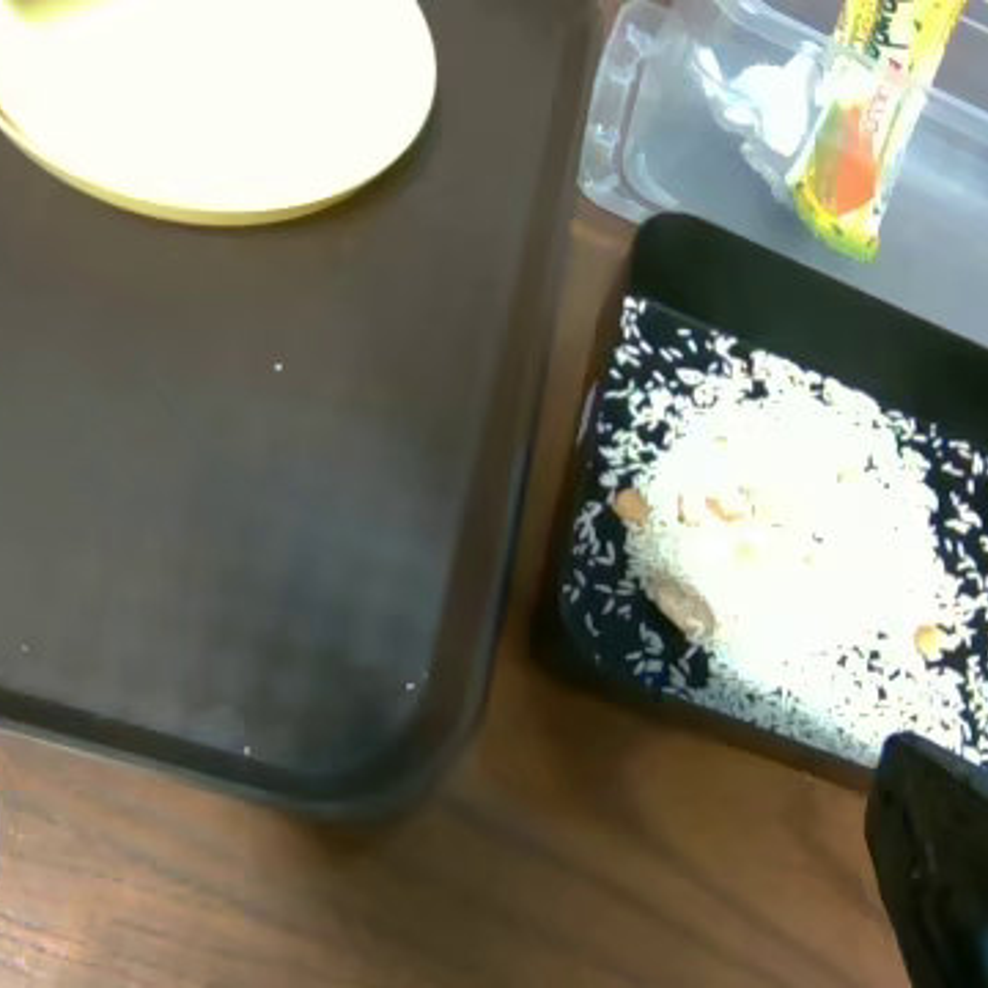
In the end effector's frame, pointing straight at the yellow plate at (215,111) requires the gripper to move up.
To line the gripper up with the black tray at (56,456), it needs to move 11.2 centimeters left.
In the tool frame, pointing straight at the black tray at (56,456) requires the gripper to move down.
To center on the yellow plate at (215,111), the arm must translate left.
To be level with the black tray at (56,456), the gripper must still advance 18.3 centimeters.
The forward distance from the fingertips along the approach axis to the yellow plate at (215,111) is 30.0 centimeters.
